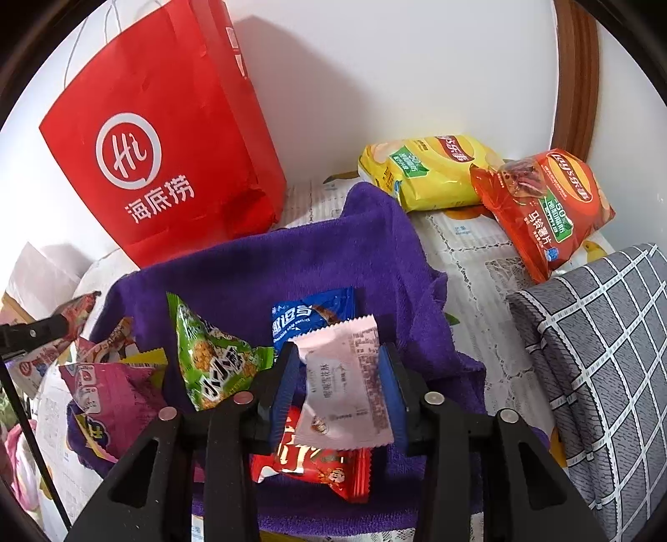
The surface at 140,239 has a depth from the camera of 24cm.
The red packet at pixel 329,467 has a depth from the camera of 10cm.
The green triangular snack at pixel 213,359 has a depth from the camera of 13cm.
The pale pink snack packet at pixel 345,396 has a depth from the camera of 12cm.
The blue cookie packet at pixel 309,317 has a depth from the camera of 17cm.
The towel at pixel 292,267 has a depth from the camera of 21cm.
